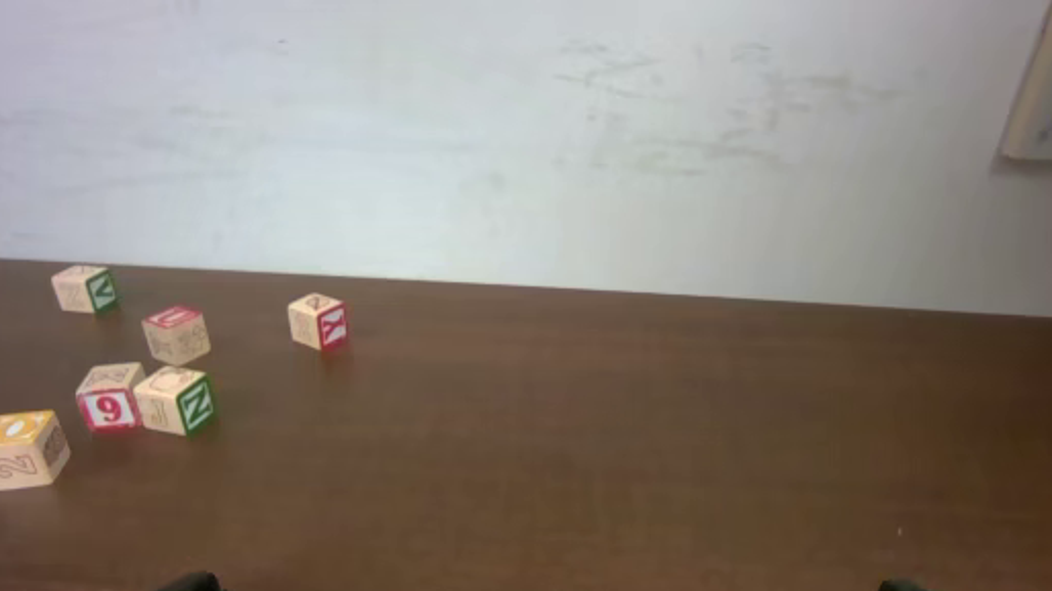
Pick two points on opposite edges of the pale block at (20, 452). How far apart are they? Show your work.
Actual size ≈ 4.2 cm
Edges: (15, 413), (25, 488)
Size in the image = sqrt((25 - 15)^2 + (488 - 413)^2) = 76 px
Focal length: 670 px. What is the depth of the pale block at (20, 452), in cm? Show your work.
Distance = focal length * actual size / size in the image = 670 * 4.2 / 76 = 37.0 cm
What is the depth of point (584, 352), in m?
0.52
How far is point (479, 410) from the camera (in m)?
0.45
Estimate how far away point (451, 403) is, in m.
0.45
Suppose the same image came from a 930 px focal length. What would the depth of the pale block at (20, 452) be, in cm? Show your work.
Distance = focal length * actual size / size in the image = 930 * 4.2 / 76 = 51.4 cm
